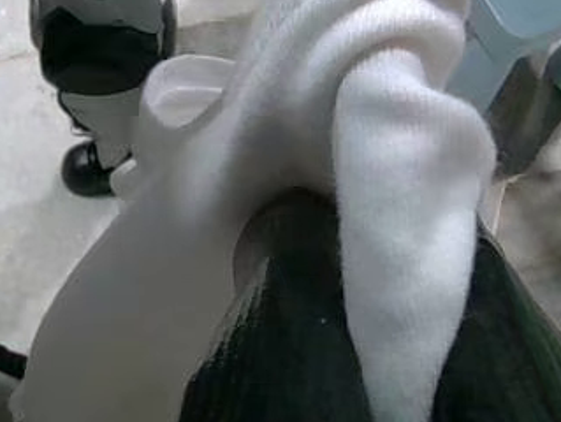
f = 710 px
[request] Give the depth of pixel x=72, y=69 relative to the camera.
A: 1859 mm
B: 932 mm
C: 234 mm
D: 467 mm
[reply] D: 467 mm
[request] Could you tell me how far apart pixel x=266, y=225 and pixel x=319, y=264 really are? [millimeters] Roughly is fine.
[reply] 16 mm
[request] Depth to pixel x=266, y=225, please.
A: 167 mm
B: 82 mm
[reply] B: 82 mm
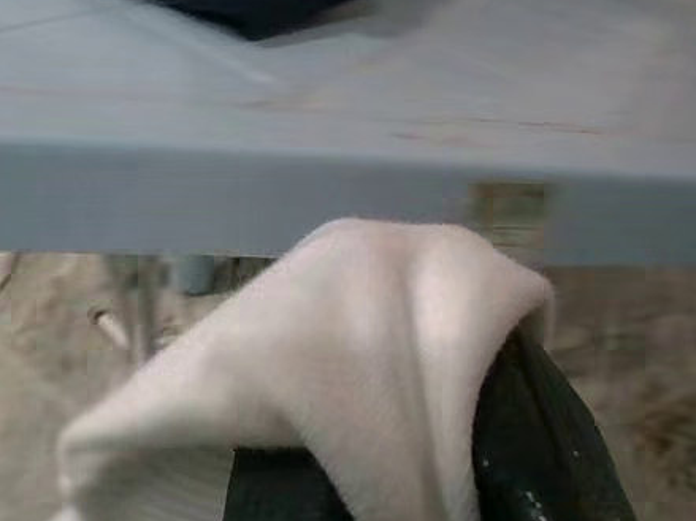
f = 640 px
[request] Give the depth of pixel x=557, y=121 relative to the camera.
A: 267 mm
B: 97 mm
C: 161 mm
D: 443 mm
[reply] A: 267 mm
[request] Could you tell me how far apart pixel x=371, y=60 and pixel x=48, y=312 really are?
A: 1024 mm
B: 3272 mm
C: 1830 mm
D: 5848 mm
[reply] A: 1024 mm
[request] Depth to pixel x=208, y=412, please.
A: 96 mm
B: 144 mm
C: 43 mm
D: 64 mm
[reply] D: 64 mm
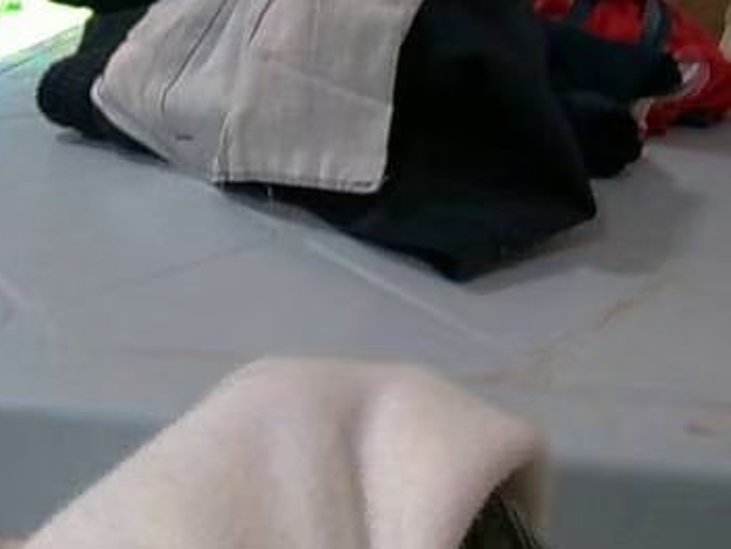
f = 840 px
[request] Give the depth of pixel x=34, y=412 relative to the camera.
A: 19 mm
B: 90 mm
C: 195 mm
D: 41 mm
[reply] C: 195 mm
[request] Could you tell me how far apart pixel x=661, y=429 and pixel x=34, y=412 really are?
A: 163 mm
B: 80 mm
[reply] A: 163 mm
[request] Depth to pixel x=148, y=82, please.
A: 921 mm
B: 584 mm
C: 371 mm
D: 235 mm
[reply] C: 371 mm
